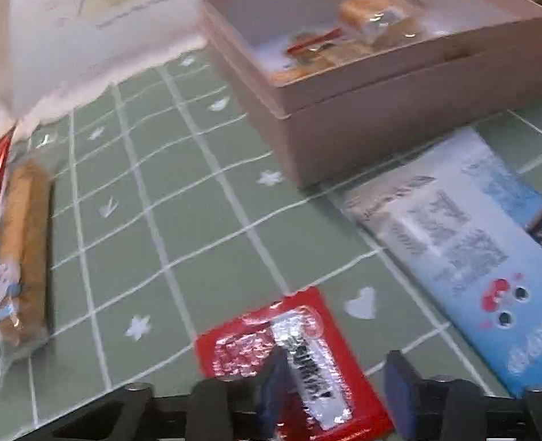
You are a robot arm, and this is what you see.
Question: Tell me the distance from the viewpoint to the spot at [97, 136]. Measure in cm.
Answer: It's 33.6 cm away.

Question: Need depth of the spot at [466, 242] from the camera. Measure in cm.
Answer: Estimated at 17.8 cm.

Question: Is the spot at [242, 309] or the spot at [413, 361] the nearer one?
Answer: The spot at [413, 361] is closest.

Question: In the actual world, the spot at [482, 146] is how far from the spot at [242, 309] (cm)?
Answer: approx 15.3 cm

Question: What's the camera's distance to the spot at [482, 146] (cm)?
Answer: 21.1 cm or so.

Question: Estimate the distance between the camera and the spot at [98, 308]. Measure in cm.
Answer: Maybe 22.0 cm.

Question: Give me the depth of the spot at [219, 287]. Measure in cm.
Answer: Looks like 21.0 cm.

